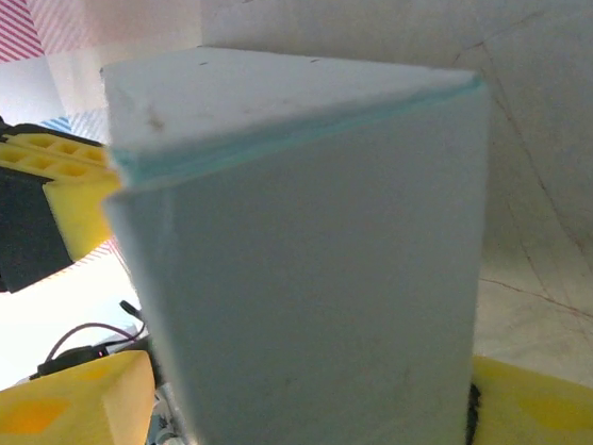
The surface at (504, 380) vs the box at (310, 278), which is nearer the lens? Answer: box at (310, 278)
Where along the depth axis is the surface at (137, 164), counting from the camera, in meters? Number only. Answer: 0.042
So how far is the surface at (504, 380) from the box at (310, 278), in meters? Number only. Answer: 0.047
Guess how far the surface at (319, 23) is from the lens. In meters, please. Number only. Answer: 0.111
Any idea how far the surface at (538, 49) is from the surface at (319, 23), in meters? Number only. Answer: 0.058
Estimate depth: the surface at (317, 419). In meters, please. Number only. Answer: 0.062
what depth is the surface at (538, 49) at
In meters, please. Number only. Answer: 0.072
